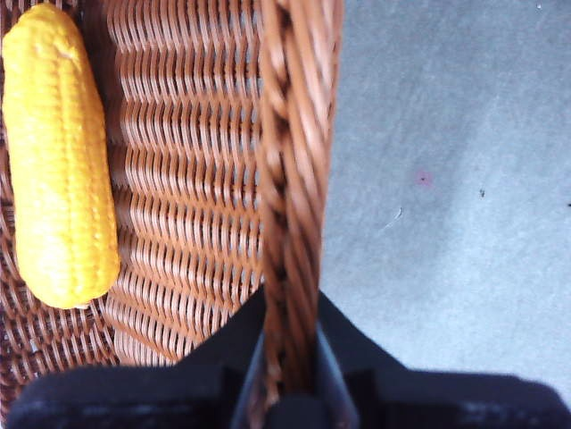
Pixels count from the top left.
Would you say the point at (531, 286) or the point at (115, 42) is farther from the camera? point at (531, 286)
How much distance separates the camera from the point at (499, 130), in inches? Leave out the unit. 10.1
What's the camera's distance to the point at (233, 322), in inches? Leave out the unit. 3.9
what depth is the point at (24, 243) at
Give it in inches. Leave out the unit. 7.5
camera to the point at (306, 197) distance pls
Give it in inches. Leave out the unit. 3.6
